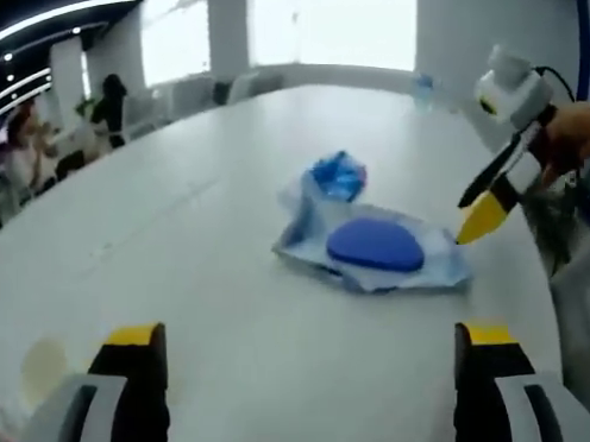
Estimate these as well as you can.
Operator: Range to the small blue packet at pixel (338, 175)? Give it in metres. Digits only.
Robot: 0.395
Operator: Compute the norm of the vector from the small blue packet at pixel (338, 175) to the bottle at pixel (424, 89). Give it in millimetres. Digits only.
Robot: 1244
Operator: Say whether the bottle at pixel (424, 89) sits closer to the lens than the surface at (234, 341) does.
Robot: no
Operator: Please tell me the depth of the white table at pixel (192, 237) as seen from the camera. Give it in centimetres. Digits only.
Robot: 31.3
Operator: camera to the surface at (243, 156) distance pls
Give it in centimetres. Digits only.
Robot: 53.8
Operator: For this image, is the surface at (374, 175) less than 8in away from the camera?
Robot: no
